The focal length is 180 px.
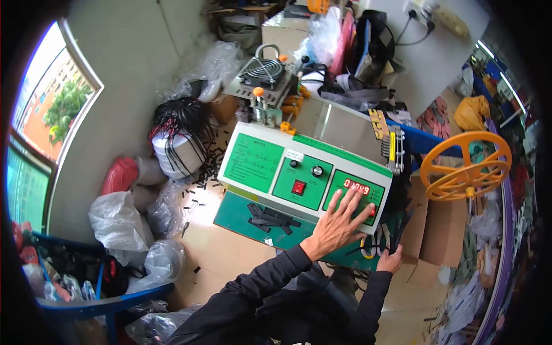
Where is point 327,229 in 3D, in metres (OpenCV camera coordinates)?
(0.105, 0.111, 0.353)

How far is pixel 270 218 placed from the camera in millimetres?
496

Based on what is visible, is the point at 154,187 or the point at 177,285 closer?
the point at 177,285

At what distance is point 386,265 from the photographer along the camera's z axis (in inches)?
15.56

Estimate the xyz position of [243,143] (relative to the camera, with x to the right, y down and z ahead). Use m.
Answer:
(-0.081, -0.079, 0.403)

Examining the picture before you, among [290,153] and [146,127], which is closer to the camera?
[290,153]

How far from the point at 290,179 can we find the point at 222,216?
0.25 m

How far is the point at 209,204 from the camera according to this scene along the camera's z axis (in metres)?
1.19

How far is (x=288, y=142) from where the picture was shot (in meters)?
0.39

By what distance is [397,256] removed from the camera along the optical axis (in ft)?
1.28

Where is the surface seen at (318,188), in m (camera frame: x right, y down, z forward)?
(0.088, 0.024, 0.383)

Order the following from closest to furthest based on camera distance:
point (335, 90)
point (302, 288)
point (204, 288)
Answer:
point (302, 288), point (335, 90), point (204, 288)

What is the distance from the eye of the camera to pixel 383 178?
365 millimetres

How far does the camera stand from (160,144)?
0.93 m

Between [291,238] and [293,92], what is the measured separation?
0.40 m

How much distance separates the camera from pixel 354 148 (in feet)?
3.14

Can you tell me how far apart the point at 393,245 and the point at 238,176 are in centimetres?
47.4

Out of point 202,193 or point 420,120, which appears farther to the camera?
point 202,193

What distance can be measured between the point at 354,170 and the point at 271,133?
8.15 inches

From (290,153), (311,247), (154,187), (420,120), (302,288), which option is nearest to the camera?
(311,247)

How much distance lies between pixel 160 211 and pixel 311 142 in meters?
1.18

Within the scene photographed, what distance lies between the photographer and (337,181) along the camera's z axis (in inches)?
14.95

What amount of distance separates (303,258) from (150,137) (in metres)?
1.17
